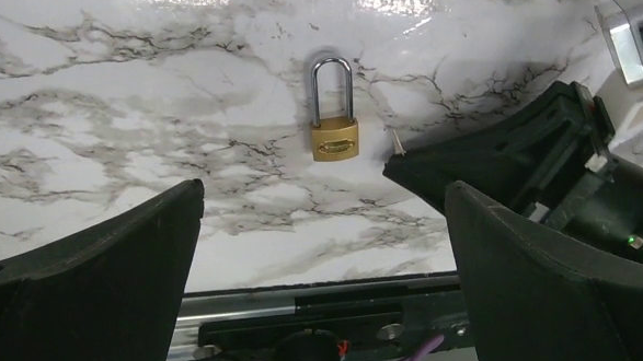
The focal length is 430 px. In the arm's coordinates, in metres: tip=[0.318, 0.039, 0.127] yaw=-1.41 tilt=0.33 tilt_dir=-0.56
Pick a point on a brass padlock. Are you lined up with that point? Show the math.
Brass padlock: pixel (334, 134)
Where the gripper would land: (284, 51)
Offset right in the image ≈ 0.026 m
Offset up in the image ≈ -0.054 m
Image right, in the arm's axes = (cos(yaw), sin(yaw)) = (cos(-1.41), sin(-1.41)) = (0.160, -0.987)
Image up, in the arm's axes = (-sin(yaw), cos(yaw)) = (0.987, 0.160)
Move = offset right · image right + offset up · image up = 0.026 · (0.160, -0.987) + (-0.054) · (0.987, 0.160) = (-0.049, -0.034) m
Goal = tip + move = (0.318, 0.039) + (-0.049, -0.034) = (0.269, 0.005) m
Length of the move = √((-0.049)² + (-0.034)²) = 0.060 m
Lined up (within 0.02 m)? 0.060 ≥ 0.02, so no
